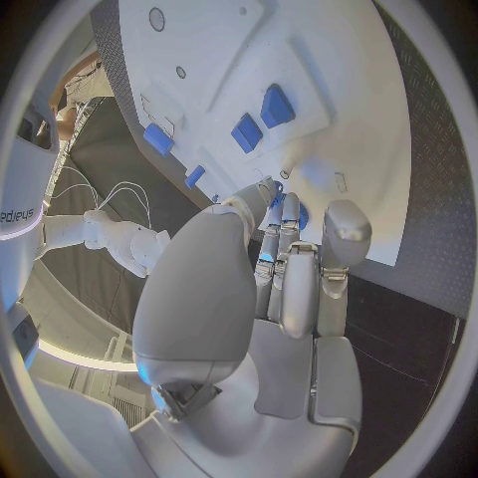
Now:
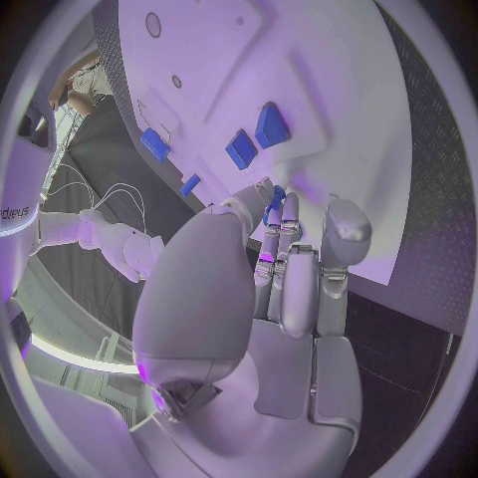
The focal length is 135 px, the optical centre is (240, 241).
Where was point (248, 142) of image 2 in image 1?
[253, 125]
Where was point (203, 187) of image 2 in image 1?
[207, 178]
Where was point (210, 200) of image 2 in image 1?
[214, 192]
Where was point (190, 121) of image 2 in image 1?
[194, 111]
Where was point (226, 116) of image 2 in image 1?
[230, 101]
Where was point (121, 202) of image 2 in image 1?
[126, 201]
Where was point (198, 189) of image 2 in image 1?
[202, 181]
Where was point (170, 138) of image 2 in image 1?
[174, 131]
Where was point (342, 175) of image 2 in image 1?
[346, 153]
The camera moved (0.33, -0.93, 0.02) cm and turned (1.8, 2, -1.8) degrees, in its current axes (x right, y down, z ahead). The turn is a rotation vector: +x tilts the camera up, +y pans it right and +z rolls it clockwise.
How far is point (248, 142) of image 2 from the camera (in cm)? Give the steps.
Same point in image 1: (253, 125)
Lens distortion: too large to triangulate
Depth by eye ≈ 10.5 cm
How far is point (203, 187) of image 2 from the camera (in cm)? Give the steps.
Same point in image 1: (207, 178)
Lens distortion: too large to triangulate
Depth by eye ≈ 26.9 cm
